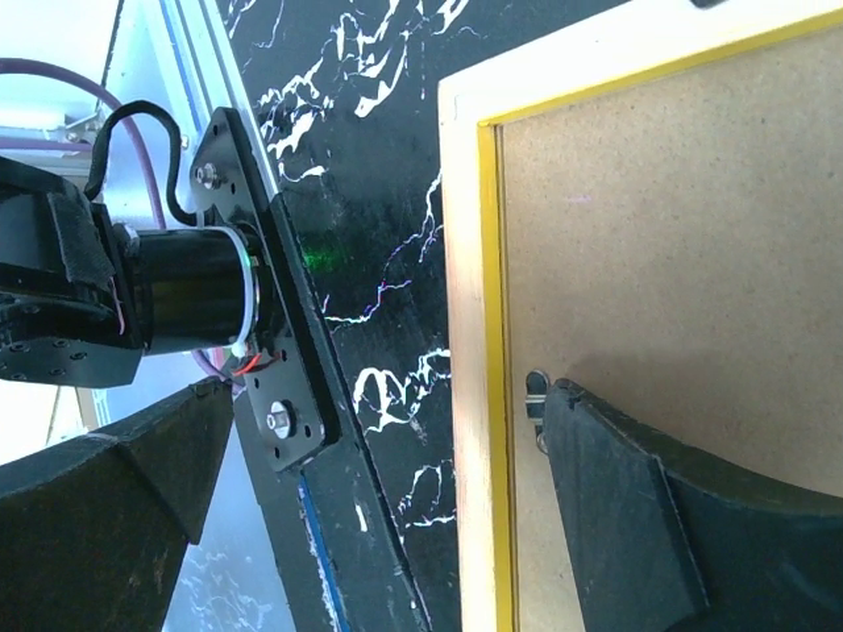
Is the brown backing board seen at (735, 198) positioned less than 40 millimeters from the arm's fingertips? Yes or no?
No
